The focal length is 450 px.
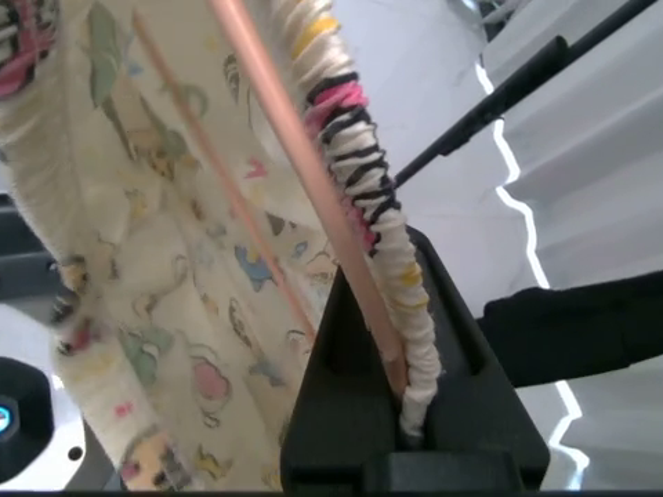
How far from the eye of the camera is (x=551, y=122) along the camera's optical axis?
144.8cm

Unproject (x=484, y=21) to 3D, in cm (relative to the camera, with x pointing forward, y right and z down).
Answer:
(176.7, 61.2, -91.6)

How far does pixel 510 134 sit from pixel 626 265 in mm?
628

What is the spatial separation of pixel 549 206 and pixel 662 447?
76.7 cm

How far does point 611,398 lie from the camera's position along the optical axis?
50.65 inches

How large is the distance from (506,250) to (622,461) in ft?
2.273

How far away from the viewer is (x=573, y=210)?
139.7 centimetres

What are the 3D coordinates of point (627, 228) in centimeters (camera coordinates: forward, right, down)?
(123.4, 83.9, -5.8)

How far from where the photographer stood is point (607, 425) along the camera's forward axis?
1.271m

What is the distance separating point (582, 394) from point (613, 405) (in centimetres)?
10.2

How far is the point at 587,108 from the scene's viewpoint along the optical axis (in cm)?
132.6

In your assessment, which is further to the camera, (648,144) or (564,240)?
(564,240)

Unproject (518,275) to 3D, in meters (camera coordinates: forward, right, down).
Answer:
(1.469, 0.621, 0.088)

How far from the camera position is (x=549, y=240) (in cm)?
147.9

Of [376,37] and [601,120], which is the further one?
[376,37]

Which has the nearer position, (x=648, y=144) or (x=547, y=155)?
(x=648, y=144)

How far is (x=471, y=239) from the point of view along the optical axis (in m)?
1.433

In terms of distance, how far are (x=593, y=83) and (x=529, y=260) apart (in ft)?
1.916

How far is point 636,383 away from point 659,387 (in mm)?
64

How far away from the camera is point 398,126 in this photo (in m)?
1.448

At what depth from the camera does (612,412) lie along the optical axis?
1.275m
